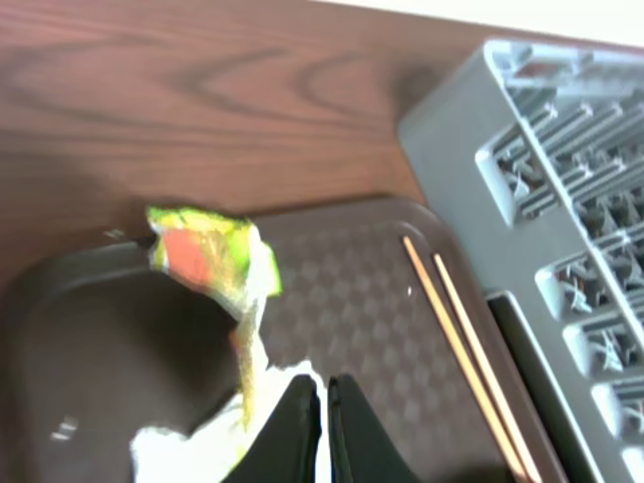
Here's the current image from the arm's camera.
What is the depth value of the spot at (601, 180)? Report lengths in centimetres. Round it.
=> 45 cm
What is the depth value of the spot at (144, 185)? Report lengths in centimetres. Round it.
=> 26 cm
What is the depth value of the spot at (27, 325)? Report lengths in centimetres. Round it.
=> 21 cm
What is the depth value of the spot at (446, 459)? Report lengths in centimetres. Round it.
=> 27 cm
